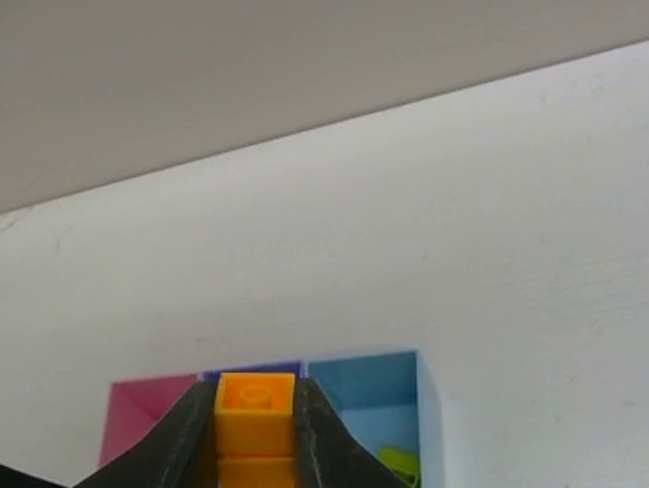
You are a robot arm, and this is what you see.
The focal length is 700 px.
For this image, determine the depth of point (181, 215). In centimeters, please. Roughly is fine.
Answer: Maybe 65 cm.
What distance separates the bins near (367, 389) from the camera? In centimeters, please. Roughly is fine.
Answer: Looks like 47 cm.
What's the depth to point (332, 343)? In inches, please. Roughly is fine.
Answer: Its depth is about 21 in.
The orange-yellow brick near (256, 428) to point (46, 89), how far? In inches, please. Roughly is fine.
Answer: They're about 22 in apart.
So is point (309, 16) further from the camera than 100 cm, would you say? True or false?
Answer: false
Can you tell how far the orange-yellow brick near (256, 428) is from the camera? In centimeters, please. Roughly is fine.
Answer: Estimated at 11 cm.
